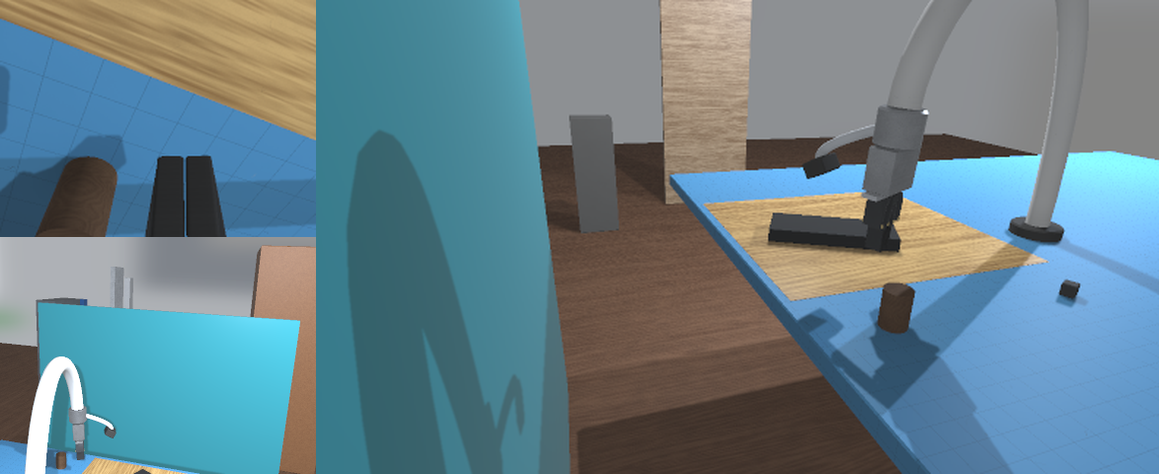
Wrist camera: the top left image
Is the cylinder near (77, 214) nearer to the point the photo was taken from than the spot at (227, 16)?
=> no
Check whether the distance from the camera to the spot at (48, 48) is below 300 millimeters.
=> yes
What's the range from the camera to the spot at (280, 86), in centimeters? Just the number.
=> 16.8
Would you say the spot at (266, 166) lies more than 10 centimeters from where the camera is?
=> yes
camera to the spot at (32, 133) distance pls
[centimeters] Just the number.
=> 20.0
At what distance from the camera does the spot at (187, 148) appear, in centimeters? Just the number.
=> 20.2
